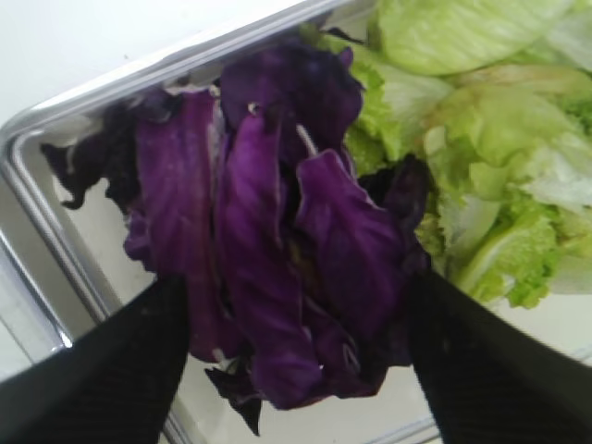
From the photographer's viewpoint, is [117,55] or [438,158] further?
[117,55]

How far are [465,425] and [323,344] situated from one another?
73 millimetres

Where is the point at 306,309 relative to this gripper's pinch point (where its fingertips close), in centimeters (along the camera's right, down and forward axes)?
(0.2, 0.9, 3.3)

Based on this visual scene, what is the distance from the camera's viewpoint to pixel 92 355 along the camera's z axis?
0.08m

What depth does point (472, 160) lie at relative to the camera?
124 millimetres

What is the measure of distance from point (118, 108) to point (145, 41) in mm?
39

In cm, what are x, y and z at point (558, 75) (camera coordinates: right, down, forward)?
(8.0, -3.8, 14.0)

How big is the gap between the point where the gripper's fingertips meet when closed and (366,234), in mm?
35

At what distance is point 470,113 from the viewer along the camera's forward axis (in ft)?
0.40

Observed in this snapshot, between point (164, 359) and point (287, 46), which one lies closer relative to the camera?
point (164, 359)

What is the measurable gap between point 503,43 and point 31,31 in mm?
147

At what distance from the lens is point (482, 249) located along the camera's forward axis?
0.15m

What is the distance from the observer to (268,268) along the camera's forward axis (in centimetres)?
14.5

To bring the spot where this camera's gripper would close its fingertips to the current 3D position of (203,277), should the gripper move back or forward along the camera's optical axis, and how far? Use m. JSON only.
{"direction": "forward", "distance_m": 0.022}

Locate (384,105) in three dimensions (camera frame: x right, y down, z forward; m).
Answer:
(0.025, -0.027, 0.130)

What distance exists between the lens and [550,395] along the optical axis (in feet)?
0.21

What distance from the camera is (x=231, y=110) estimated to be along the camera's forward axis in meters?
0.14

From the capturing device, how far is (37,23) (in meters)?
0.15

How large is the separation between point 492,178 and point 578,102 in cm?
4.9

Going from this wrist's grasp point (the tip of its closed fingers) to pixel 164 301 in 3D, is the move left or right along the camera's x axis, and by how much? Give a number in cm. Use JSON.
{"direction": "left", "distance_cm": 3.0}

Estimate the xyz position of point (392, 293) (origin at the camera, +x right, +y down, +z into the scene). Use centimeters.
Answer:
(3.1, 3.0, 14.9)

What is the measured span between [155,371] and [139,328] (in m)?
0.01

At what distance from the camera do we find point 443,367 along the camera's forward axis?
0.10 meters

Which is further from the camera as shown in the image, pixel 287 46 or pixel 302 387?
pixel 302 387

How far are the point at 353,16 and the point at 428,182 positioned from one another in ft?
0.19

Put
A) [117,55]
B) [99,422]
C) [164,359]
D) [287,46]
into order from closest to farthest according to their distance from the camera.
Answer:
[99,422], [164,359], [287,46], [117,55]

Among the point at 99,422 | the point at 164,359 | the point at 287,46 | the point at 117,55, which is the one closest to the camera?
the point at 99,422
